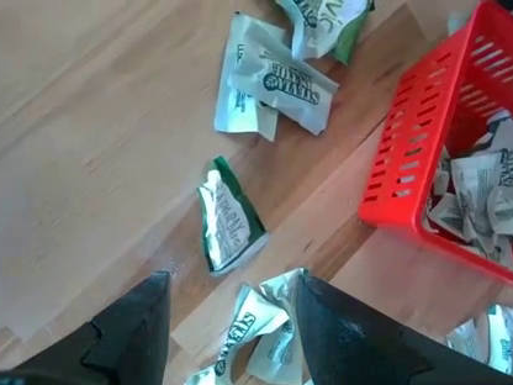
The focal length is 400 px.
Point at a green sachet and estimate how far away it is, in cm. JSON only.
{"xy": [233, 230], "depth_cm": 19.3}
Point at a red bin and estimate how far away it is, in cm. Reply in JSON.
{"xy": [493, 69], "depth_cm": 20.5}
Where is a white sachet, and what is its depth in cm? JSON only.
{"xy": [278, 79], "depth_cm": 19.4}
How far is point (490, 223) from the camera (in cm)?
22.2
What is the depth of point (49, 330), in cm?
17.5
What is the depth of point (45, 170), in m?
0.173
